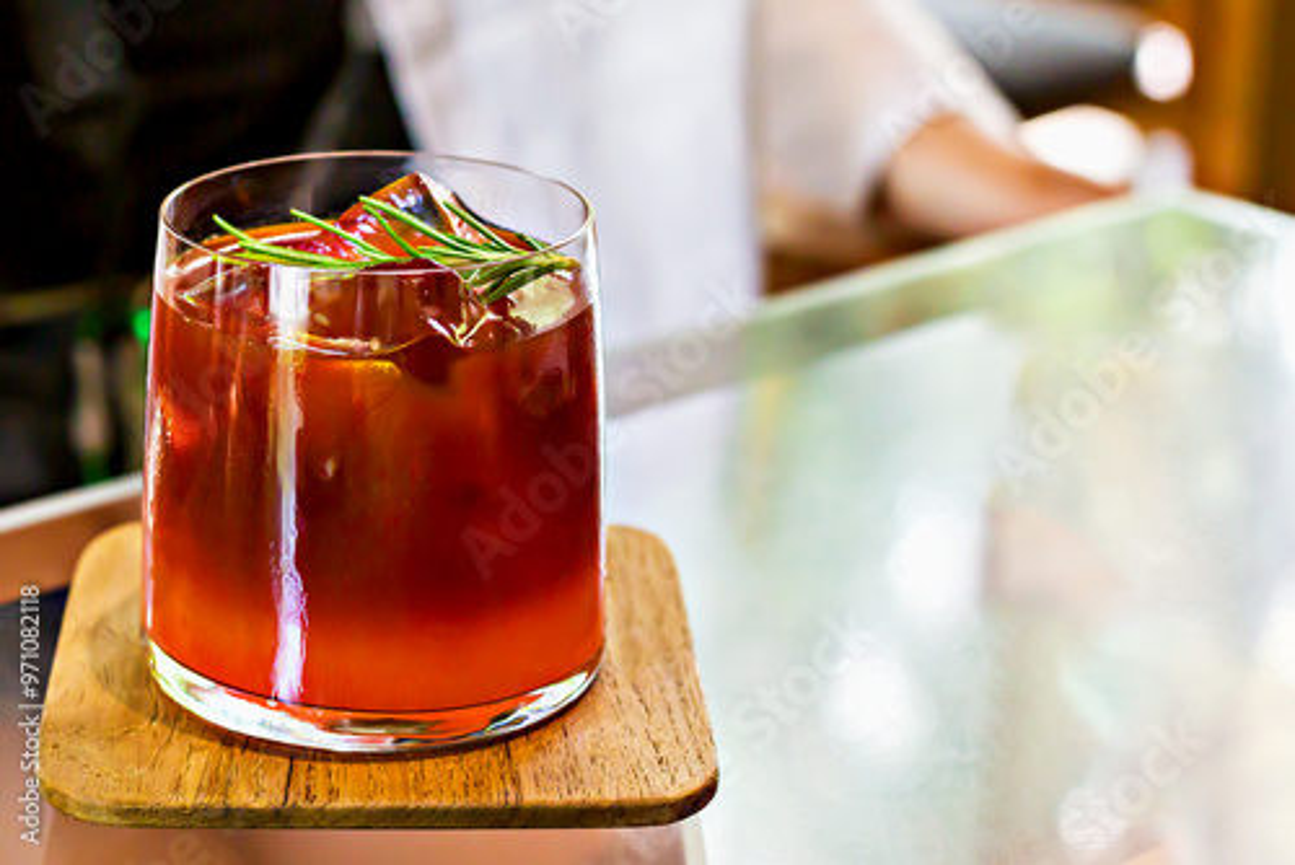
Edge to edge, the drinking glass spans 3.0 in.
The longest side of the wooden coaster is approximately 4.5 in.
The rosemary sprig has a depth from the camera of 15.4 in.
